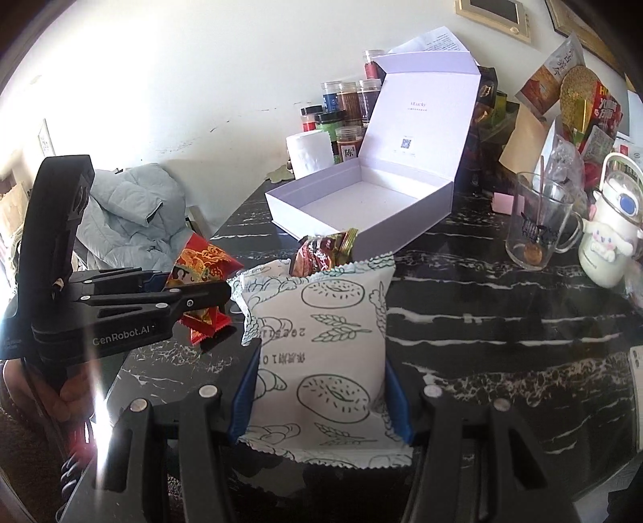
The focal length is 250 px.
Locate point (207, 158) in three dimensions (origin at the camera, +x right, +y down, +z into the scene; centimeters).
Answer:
(-41.0, -44.0, 76.3)

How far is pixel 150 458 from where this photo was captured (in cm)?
4.5

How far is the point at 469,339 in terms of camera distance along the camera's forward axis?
0.205 metres

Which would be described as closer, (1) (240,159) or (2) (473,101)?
(2) (473,101)

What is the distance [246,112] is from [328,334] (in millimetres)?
796

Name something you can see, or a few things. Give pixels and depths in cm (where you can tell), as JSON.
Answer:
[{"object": "grey jacket", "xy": [128, 217], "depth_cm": 63.3}, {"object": "brown snack packet", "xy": [321, 251], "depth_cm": 25.4}, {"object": "open white box", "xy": [361, 200], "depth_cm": 43.9}, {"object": "glass mug", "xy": [537, 221]}]

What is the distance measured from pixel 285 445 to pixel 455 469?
7.2cm

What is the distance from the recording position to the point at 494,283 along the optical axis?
0.244 meters

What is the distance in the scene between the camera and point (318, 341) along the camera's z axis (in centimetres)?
9.8

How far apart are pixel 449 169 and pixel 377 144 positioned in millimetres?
171

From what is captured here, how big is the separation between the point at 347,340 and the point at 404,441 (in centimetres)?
4.6

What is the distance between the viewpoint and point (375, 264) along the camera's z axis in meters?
0.121

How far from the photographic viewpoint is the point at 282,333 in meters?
0.103

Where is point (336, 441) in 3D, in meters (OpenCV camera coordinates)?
(0.007, 0.067, 0.085)

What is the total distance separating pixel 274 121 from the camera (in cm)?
63.7

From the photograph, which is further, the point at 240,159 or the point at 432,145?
the point at 240,159

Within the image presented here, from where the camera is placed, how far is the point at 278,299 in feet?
0.376

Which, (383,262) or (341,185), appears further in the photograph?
(341,185)
